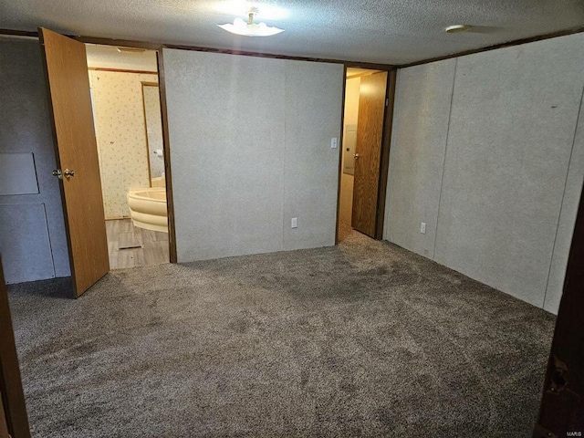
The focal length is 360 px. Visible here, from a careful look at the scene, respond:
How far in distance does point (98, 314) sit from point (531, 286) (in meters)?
3.40

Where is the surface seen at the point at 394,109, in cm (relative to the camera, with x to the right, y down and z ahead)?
(121, -130, 429)

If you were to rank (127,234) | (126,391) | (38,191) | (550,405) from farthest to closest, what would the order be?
(127,234) > (38,191) > (126,391) > (550,405)

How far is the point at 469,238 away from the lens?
11.3ft

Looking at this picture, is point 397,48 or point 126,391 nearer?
point 126,391

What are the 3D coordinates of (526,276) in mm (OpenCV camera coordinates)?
(1913, 474, 2971)

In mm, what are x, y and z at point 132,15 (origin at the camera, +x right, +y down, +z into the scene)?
(-1048, -1337, 2393)

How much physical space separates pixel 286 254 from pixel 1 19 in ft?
10.2

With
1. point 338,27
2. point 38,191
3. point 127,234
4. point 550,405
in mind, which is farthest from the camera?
point 127,234

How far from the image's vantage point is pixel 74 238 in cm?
290

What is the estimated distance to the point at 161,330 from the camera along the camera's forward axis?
2.52 m

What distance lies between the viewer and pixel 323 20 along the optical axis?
7.81 ft

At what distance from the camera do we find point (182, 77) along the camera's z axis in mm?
3408

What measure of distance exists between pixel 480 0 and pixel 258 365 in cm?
239

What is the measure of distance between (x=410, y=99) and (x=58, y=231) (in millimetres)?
3812

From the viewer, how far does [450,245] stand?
3.68 m

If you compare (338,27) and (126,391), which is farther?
(338,27)

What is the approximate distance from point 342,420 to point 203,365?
87 centimetres

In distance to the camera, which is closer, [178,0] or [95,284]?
[178,0]

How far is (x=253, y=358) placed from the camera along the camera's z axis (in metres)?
2.23

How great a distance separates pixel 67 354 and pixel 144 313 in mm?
587

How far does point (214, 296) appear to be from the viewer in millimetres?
3055

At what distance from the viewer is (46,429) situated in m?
1.69
